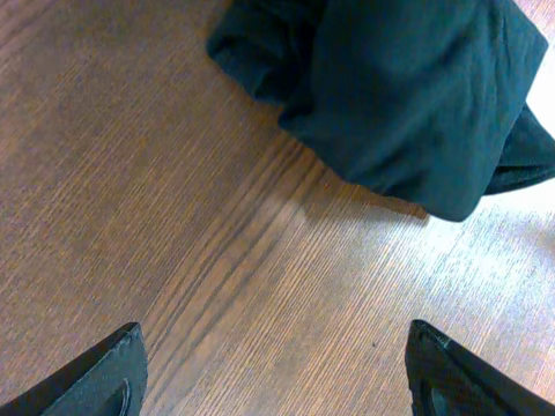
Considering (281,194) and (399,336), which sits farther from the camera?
(399,336)

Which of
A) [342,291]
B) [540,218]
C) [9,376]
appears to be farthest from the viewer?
[540,218]

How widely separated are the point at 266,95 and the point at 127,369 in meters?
0.165

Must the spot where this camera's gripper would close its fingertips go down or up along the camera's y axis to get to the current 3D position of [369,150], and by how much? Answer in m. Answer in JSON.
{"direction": "up", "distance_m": 0.063}

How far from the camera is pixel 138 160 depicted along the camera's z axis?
199 millimetres

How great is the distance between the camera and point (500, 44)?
0.207 m

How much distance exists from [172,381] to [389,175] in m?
0.162

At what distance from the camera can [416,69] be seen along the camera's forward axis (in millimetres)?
186

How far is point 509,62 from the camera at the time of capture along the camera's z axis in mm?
212

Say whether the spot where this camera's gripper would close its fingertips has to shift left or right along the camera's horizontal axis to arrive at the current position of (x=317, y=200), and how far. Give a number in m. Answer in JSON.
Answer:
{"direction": "right", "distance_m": 0.025}

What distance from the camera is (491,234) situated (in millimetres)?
271

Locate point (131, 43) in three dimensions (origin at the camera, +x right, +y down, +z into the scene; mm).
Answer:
(-78, -88, 199)

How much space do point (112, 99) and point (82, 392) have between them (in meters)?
0.166

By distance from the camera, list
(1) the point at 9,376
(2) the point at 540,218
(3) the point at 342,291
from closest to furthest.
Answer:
(1) the point at 9,376 < (3) the point at 342,291 < (2) the point at 540,218

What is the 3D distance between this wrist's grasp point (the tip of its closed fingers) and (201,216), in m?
0.124

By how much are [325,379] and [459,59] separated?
0.646 ft

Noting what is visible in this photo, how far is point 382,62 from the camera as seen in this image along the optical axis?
182 millimetres

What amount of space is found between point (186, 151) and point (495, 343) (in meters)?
0.254

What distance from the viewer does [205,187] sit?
0.687ft

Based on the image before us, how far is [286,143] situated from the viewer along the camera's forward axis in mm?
224

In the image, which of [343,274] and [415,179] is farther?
[343,274]

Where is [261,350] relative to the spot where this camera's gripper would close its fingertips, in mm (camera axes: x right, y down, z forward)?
(-8, 49, 122)

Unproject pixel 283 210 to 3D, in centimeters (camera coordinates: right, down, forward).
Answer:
(0.4, 0.2, 22.3)

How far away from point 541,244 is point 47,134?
0.340 metres

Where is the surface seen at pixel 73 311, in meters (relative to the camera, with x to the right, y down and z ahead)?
(-0.103, 0.052, 0.188)

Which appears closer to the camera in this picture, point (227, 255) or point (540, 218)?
point (227, 255)

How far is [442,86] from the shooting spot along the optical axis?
19.1 centimetres
